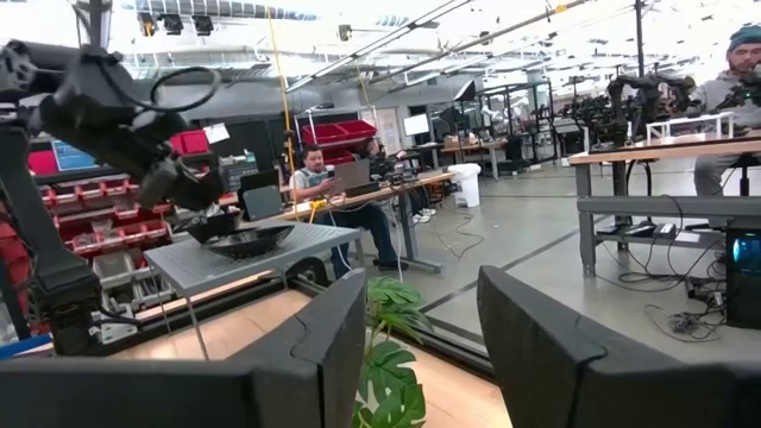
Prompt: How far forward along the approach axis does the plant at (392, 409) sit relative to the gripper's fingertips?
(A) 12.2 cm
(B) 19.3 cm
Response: A

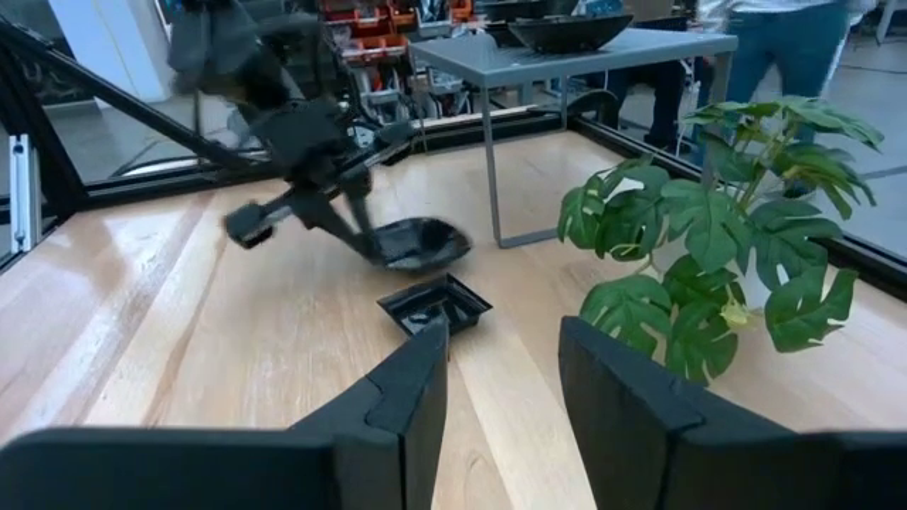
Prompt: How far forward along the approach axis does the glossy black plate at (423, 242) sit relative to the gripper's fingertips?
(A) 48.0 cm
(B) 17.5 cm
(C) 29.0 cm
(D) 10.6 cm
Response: C

